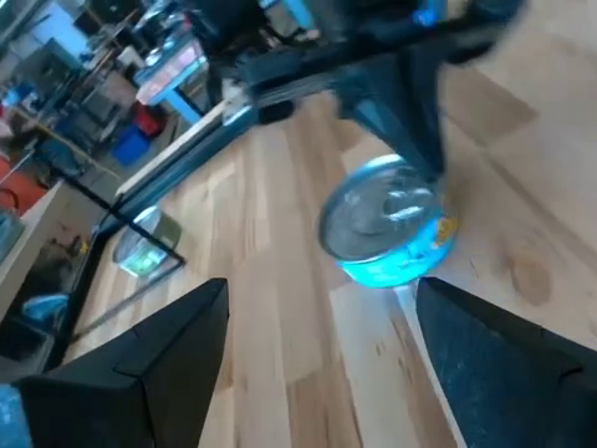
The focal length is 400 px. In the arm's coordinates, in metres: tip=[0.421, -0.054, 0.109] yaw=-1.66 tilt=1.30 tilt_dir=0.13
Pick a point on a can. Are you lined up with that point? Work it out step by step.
Can: pixel (387, 237)
Where the gripper would land, going straight down: (485, 444)
Error right in the picture ≈ -0.005 m
Error up in the picture ≈ 0.098 m
Picture right, in the arm's axes = (cos(yaw), sin(yaw)) = (cos(-1.66), sin(-1.66)) = (-0.089, -0.996)
Picture up, in the arm's axes = (-sin(yaw), cos(yaw)) = (0.996, -0.089)
Move = error right × picture right + error up × picture up = -0.005 × (-0.089, -0.996) + 0.098 × (0.996, -0.089) = (0.098, -0.004) m
Goal = tip + move = (0.421, -0.054) + (0.098, -0.004) = (0.519, -0.058) m
Distance to move = √(0.098² + (-0.004)²) = 0.098 m
Lined up (within 0.02 m)? 0.098 ≥ 0.02, so no
